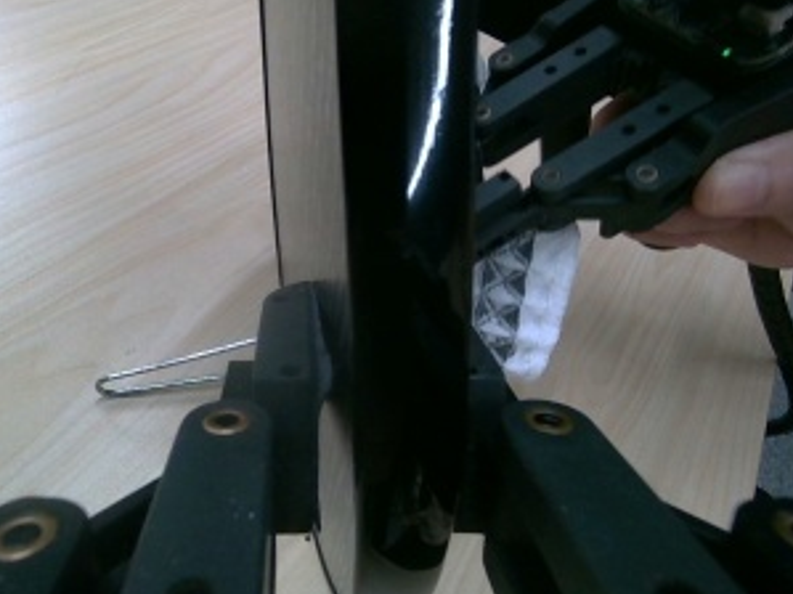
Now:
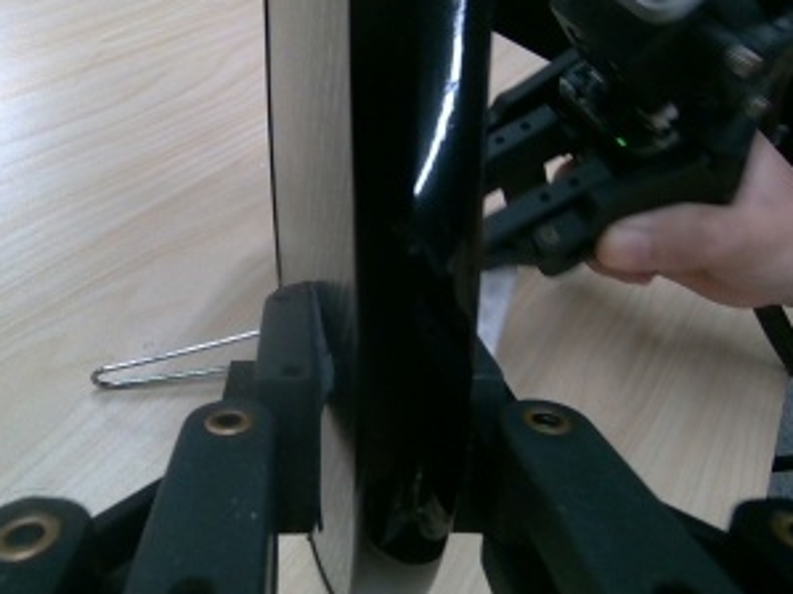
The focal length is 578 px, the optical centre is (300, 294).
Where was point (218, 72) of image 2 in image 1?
[201, 78]
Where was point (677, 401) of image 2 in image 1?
[666, 395]
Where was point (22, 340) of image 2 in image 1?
[4, 350]
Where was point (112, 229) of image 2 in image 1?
[95, 236]
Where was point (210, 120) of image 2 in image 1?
[193, 125]
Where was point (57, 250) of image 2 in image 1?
[39, 259]
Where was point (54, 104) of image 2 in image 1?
[36, 113]
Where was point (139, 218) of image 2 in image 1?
[121, 225]
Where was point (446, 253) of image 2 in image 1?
on the gripper
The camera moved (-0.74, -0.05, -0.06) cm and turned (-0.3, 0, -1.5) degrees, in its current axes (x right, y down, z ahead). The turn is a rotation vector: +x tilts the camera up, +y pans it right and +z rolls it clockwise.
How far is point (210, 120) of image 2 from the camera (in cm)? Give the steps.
Match in image 1: (193, 125)
Lens distortion: small
Without the rotation = (193, 125) rotated by (0.3, 0, 1.5) degrees = (197, 119)
Shift in x = 197 - 210 = -13 px
Pixels from centre = 197 - 300 = -103 px
Depth = (focal length * move right - pixels from centre * move ahead) / shift = (578 * (-0.74) - (-103) * (-0.06)) / (-13) = (-427.72 - 6.18) / (-13) = -433.9 / (-13) = 33.4 cm
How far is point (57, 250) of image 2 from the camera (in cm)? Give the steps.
Match in image 1: (39, 259)
Lens distortion: small
Without the rotation = (39, 259) rotated by (0.3, 0, 1.5) degrees = (40, 249)
Shift in x = 40 - 57 = -17 px
Pixels from centre = 40 - 300 = -260 px
Depth = (focal length * move right - pixels from centre * move ahead) / shift = (578 * (-0.74) - (-260) * (-0.06)) / (-17) = (-427.72 - 15.6) / (-17) = -443.32 / (-17) = 26.1 cm
